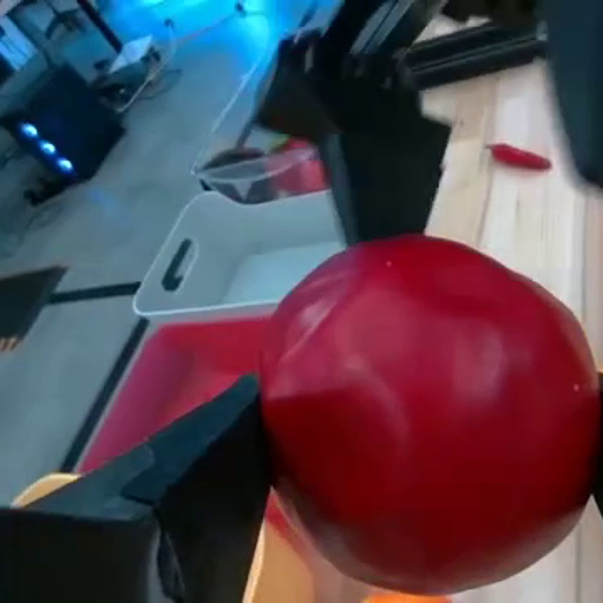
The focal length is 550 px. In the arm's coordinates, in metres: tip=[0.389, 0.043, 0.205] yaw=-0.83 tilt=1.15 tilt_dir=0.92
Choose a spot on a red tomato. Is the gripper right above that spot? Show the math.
Red tomato: at (429, 384)
Spot straight below the gripper: (427, 401)
Error right in the image: about 0.008 m
Error up in the image: about -0.016 m (measured parallel to the ground, though from here the point appears above the landing spot)
Image right, in the arm's axes = (cos(yaw), sin(yaw)) = (cos(-0.83), sin(-0.83)) = (0.675, -0.738)
Image up, in the arm's axes = (-sin(yaw), cos(yaw)) = (0.738, 0.675)
Move = error right * image right + error up * image up = 0.008 * (0.675, -0.738) + (-0.016) * (0.738, 0.675) = (-0.006, -0.017) m
Target = tip + move = (0.389, 0.043) + (-0.006, -0.017) = (0.383, 0.026) m
Length of the move = sqrt((-0.006)^2 + (-0.017)^2) = 0.018 m
Lined up (within 0.02 m)? 0.018 < 0.02, so yes
